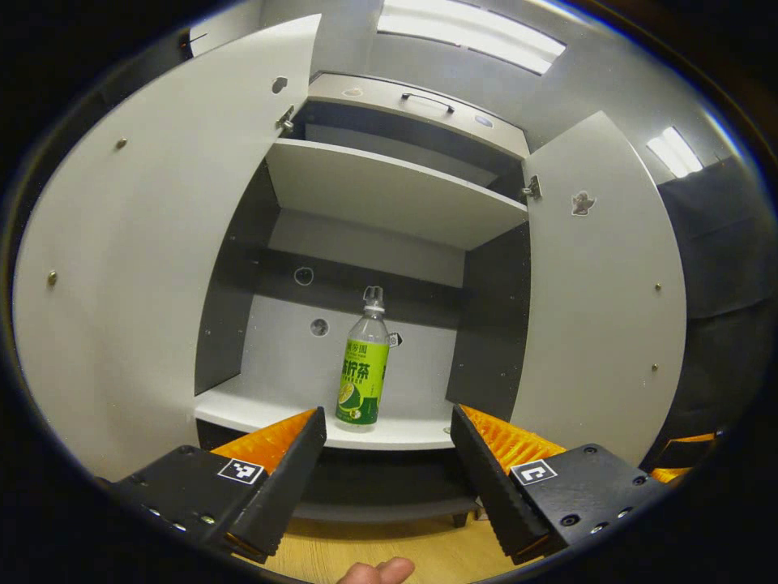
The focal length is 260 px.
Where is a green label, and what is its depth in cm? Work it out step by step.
Pixel: (365, 362)
Edge pixels: (340, 379), (382, 386)
Apparent span = sqrt((382 - 340)^2 + (386 - 379)^2) = 43 px
Physical span ≈ 5.3 cm
Depth = focal length * physical span / apparent span = 260 * 5.3 / 43 = 32.0 cm
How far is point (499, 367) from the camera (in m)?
0.409
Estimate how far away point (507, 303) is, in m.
0.432
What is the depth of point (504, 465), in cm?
7.8
